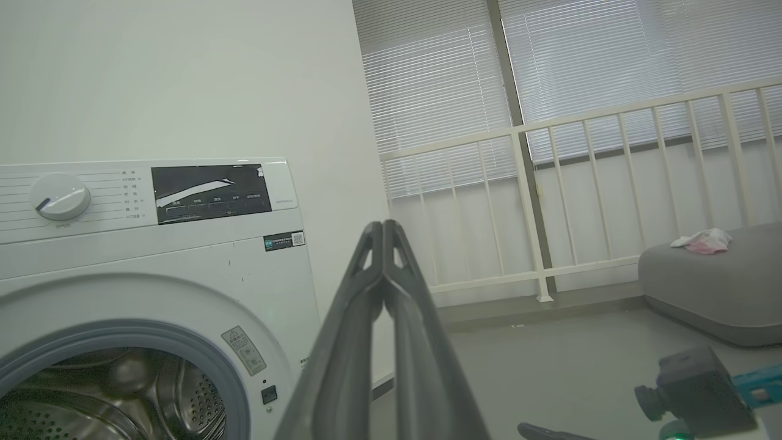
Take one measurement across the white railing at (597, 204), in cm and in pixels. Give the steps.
Real size ≈ 81.2 cm
Edge pixels: (580, 114), (609, 267)
Size in pixels = √((609 - 580)² + (267 - 114)²) = 156 px
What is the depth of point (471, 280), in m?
1.761
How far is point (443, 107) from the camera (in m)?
1.681
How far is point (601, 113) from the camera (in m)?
1.502
